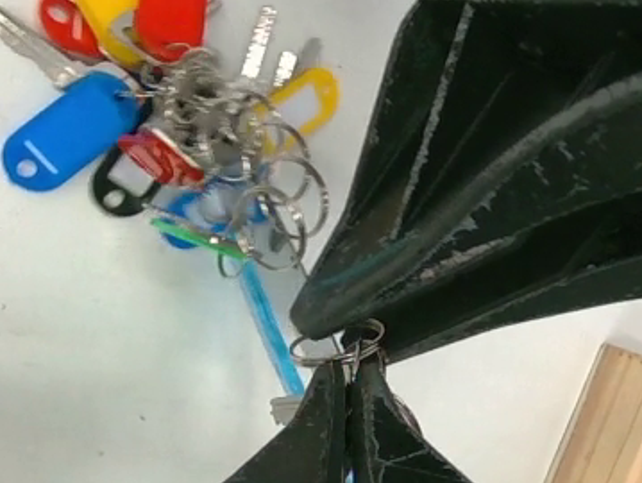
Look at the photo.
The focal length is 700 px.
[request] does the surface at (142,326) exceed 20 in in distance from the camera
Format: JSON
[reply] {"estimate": false}
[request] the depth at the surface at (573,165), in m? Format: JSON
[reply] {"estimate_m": 0.101}
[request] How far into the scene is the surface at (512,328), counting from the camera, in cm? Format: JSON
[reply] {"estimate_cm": 40.1}
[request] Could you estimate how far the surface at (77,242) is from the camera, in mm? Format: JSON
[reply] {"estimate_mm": 254}
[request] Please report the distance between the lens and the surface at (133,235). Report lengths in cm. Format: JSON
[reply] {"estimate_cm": 26.4}
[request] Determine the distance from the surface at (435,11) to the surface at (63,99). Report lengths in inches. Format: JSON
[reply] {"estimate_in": 5.4}
